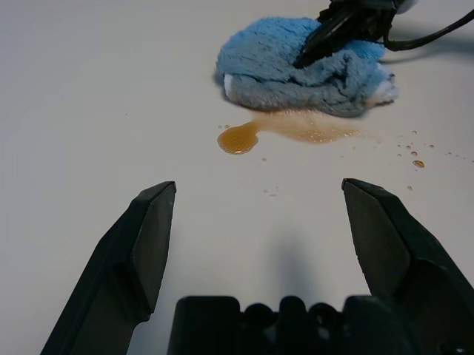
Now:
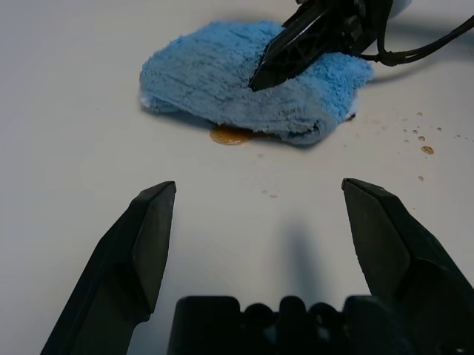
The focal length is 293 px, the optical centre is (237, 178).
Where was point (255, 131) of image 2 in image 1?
moved
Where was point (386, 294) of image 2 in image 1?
on the gripper
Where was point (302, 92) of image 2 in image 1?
moved
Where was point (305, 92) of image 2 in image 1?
moved
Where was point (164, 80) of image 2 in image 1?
moved
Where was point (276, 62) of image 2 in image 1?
moved
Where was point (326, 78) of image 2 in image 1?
moved
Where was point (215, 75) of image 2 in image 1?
moved
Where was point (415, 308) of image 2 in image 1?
on the gripper
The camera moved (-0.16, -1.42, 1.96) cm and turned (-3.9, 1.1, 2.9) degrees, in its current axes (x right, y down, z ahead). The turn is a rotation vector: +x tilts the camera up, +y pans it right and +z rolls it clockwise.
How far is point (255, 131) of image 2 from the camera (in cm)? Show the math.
Same point in image 1: it moved, so can't triangulate
Depth by eye ≈ 22.6 cm
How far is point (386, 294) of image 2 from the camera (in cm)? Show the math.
Same point in image 1: it moves with the camera, so can't triangulate
Depth by eye ≈ 8.7 cm
